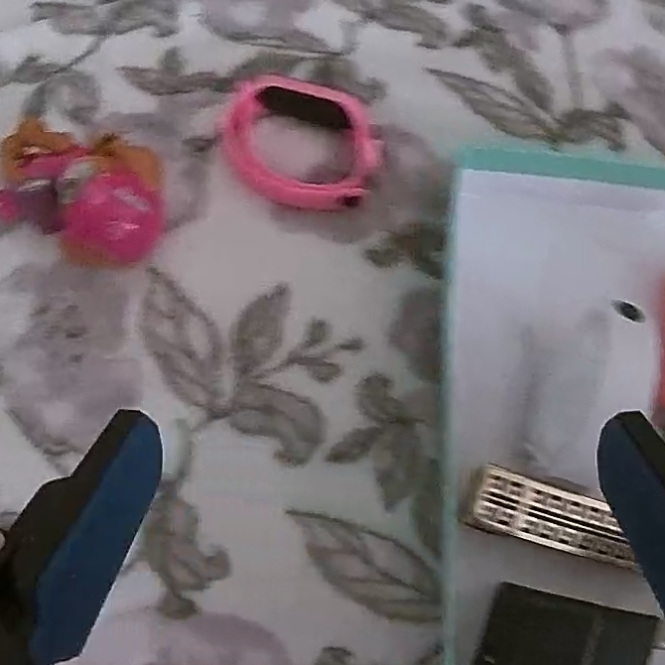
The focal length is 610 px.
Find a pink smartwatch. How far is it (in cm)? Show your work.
Position in the image: (320, 106)
Edges: (221, 124), (379, 165)
Size in the image = sqrt((379 - 221)**2 + (165 - 124)**2) = 163 px
True size ~ 6.4 cm
Depth = focal length * true size / size in the image = 610 * 6.4 / 163 = 24.0 cm
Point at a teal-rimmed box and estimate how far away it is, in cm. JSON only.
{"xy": [606, 169], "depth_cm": 22.4}
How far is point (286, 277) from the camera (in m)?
0.220
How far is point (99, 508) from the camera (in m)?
0.082
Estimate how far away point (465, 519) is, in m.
0.180
